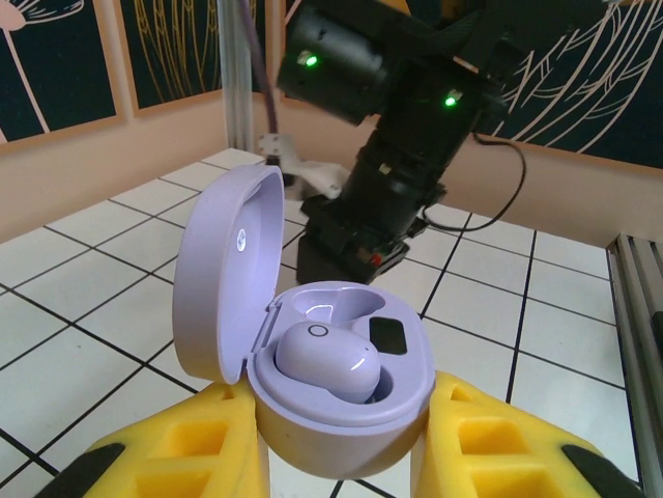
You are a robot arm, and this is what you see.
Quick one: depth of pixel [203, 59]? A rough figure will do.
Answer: 74 centimetres
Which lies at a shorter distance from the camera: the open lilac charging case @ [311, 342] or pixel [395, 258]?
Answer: the open lilac charging case @ [311, 342]
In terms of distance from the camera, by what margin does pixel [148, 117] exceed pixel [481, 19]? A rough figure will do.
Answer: 47 centimetres
